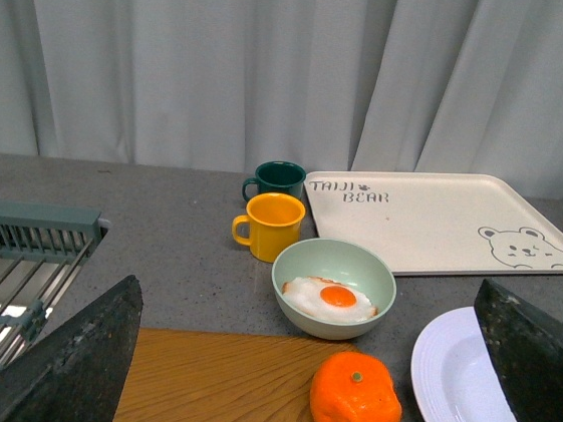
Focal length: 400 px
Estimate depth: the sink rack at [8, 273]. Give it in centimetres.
56.1 centimetres
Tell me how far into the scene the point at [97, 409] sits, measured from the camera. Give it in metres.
0.078 metres
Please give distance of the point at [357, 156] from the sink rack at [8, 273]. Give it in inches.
23.1 inches
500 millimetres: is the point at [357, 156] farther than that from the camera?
yep
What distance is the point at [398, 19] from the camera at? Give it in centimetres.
58.9 centimetres
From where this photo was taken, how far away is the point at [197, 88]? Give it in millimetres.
664 millimetres
